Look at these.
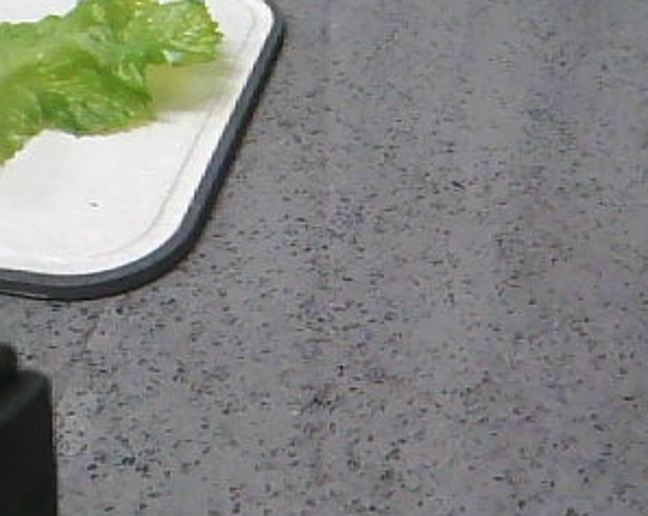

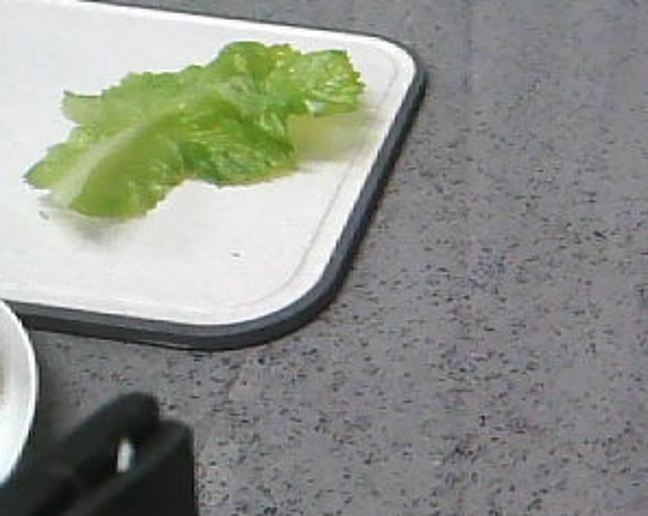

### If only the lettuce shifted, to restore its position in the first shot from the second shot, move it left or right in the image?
Left.

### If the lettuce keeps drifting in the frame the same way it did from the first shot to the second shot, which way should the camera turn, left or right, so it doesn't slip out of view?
Right.

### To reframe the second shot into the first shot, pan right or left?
Right.

